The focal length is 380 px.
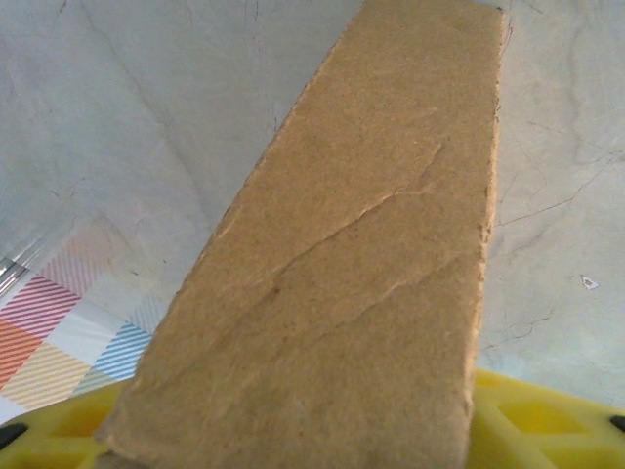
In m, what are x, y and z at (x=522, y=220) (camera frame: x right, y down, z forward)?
(0.096, -0.007, 0.170)

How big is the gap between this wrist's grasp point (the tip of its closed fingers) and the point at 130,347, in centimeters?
64.1

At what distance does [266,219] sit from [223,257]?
0.034 feet

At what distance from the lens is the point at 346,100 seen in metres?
0.084

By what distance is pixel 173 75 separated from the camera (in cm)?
18.6

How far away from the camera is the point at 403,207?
6.9cm

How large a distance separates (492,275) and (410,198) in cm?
15.7

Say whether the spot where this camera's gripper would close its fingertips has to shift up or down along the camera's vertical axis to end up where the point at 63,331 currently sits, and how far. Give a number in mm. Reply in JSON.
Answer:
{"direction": "down", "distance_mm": 122}

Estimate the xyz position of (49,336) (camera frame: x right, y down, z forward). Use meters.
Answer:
(-0.417, 0.162, 0.613)

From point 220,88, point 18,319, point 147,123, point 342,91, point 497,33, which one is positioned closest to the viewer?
point 342,91

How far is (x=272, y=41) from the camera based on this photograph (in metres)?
0.152

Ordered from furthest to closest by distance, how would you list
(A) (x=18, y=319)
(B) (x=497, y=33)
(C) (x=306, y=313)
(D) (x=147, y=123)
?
(A) (x=18, y=319), (D) (x=147, y=123), (B) (x=497, y=33), (C) (x=306, y=313)

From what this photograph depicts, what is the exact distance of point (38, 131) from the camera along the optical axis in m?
0.275

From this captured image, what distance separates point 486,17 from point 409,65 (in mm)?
40

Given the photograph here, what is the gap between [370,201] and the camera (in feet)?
0.230

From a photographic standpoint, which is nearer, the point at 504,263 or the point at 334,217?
the point at 334,217

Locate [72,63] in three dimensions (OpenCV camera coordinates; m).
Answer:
(-0.129, -0.095, 0.208)

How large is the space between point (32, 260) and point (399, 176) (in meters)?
0.637

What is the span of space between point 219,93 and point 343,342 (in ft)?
0.520

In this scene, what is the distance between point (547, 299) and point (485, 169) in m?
0.164

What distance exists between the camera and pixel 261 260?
0.214 ft

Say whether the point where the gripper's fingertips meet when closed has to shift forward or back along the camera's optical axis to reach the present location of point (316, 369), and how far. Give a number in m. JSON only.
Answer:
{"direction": "back", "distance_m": 0.037}

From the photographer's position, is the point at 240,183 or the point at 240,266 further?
the point at 240,183

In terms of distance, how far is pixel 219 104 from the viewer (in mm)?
189

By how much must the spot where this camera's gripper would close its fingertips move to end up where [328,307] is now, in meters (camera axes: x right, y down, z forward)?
(0.002, -0.024, -0.032)

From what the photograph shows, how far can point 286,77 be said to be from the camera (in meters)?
0.163

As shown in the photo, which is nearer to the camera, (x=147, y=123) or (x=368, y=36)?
(x=368, y=36)
